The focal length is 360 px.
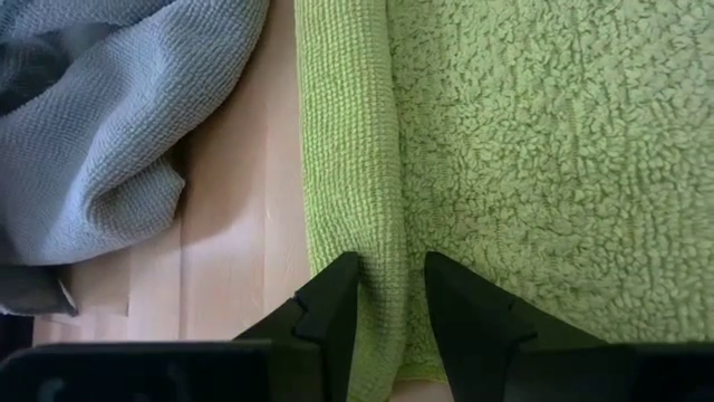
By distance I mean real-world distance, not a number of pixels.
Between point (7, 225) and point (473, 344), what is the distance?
0.21m

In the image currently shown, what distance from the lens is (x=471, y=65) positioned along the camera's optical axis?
0.10 metres

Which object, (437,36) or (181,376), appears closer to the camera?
(181,376)

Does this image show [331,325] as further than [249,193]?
No

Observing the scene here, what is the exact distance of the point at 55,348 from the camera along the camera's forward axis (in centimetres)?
3.5

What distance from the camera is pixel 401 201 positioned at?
102 millimetres

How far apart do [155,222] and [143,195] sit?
1.3cm

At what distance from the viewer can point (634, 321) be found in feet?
0.27

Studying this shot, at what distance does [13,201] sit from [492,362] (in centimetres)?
20.6

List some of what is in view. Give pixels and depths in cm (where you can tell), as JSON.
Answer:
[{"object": "narrow roll", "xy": [347, 158], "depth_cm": 10.2}, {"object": "grey towel", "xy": [102, 124]}]

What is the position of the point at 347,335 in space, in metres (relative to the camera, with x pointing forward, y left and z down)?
(0.077, 0.003, 0.028)

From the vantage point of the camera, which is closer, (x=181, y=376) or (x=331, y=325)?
(x=181, y=376)

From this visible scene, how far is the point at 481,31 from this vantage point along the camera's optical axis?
9.9cm

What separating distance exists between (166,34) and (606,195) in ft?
0.50

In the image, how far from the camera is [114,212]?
15.2 centimetres

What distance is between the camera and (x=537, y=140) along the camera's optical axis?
90mm

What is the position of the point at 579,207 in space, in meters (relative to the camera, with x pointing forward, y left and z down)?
(0.085, -0.052, 0.001)

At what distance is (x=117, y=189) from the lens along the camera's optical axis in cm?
15.2
